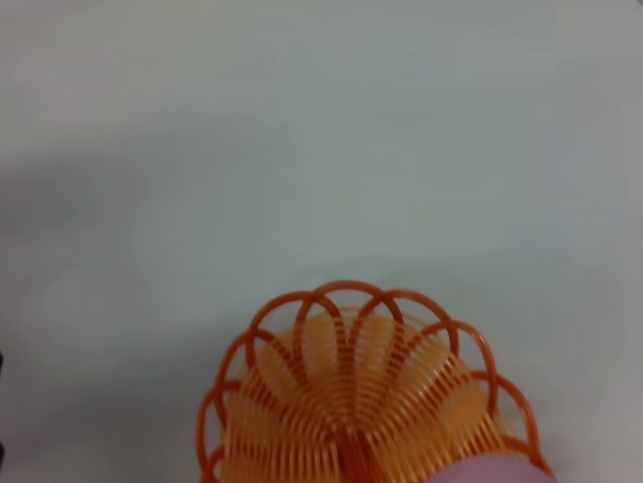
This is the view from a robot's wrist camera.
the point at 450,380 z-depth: 28.9 centimeters.
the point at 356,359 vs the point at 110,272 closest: The point at 356,359.
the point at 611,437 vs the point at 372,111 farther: The point at 372,111.
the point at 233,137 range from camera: 40.9 centimeters.
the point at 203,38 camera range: 46.2 centimeters.
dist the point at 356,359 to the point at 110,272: 13.6 centimeters.
